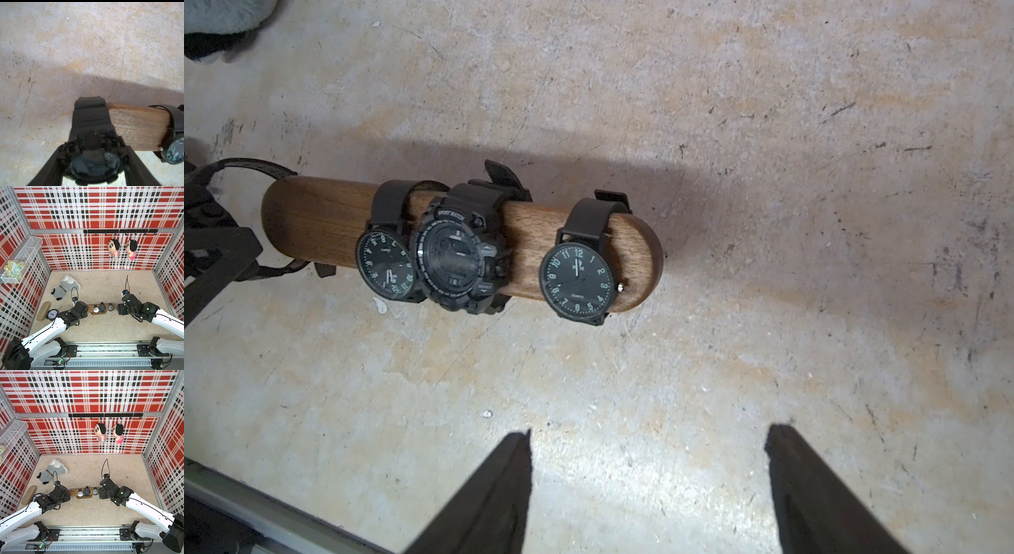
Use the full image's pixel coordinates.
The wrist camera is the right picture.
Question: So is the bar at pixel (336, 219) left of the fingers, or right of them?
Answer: left

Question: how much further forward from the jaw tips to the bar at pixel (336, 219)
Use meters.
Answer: 0.143

